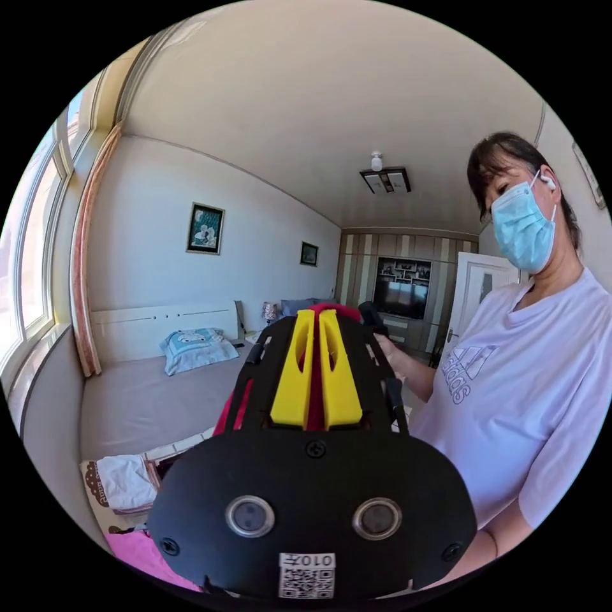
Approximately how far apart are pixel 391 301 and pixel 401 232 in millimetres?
1758

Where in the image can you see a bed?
[146,399]

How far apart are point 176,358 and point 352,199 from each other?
3621 mm

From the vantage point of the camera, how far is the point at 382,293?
421.5 cm

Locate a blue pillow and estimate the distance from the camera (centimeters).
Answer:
(191, 347), 162.4 centimeters

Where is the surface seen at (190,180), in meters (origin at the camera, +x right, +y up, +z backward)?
(-1.450, 1.604, -1.527)

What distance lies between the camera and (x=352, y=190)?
2.560 meters

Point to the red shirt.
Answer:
[316, 395]

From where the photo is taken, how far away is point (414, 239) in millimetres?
3682

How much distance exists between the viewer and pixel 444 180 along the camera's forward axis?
162.8 cm

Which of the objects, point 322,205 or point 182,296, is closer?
point 182,296

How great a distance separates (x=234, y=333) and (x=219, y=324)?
271 millimetres

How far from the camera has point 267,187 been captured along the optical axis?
8.131ft

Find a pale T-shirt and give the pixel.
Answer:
(523, 395)

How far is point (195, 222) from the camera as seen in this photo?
5.753ft

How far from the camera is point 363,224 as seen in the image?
4.091 meters

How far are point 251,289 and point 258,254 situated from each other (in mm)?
549

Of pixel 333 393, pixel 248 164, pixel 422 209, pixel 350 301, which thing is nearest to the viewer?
pixel 333 393

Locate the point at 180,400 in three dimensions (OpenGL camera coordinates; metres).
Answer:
(-0.943, -0.655, -1.013)

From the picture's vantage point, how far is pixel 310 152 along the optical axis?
66.70 inches
